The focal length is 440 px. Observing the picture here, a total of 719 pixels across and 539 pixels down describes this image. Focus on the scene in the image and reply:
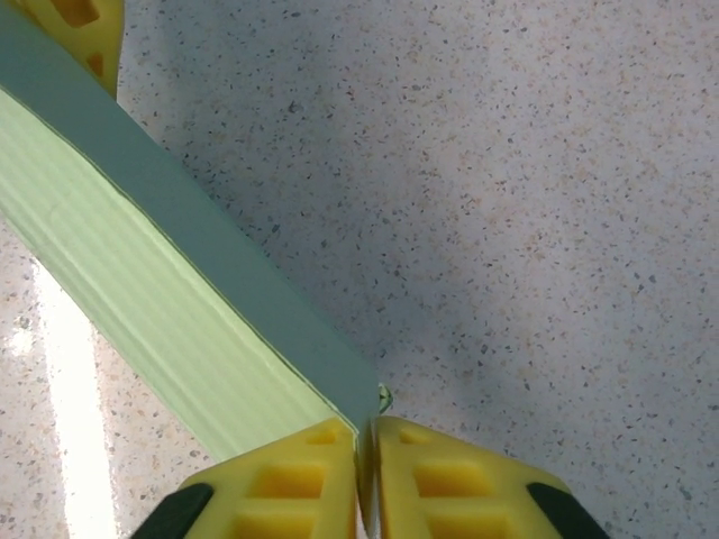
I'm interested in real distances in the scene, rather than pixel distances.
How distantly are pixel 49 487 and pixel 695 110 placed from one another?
0.405 m

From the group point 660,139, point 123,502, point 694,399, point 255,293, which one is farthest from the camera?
point 660,139

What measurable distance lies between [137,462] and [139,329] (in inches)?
5.04

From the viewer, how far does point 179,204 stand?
10.7 cm

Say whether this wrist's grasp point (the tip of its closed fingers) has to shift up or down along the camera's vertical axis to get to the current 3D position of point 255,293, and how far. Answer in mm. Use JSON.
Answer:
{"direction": "up", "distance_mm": 30}

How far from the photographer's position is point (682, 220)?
25.2 centimetres

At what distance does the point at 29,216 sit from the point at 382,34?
0.738ft

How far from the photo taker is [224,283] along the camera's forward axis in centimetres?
9.5

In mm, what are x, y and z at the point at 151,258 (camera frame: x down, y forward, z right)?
(-4, 103, -49)

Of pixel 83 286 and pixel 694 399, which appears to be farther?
pixel 694 399

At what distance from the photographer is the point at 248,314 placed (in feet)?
0.303

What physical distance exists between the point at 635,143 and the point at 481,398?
18.0 cm

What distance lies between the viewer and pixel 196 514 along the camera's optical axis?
0.057 meters

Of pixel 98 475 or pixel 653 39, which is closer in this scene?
pixel 98 475

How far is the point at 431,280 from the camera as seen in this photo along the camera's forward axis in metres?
0.231

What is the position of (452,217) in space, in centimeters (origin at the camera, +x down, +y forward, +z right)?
(-3.1, 24.0, 5.0)

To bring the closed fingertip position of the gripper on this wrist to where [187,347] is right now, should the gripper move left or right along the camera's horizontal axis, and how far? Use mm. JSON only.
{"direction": "left", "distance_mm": 43}

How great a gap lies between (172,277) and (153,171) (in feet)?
0.096

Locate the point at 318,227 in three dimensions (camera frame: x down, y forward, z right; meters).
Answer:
(-0.025, 0.232, -0.022)

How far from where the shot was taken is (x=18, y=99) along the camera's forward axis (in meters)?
0.099

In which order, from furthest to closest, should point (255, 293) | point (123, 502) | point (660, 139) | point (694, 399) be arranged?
point (660, 139) → point (694, 399) → point (123, 502) → point (255, 293)

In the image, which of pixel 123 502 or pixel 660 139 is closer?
pixel 123 502

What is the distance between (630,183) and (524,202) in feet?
0.223

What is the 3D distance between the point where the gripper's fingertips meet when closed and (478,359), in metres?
0.142

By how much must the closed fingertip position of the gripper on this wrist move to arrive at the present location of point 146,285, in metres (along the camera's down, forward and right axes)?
(-0.032, 0.011, -0.052)

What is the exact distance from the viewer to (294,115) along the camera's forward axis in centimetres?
24.7

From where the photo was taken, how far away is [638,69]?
275 millimetres
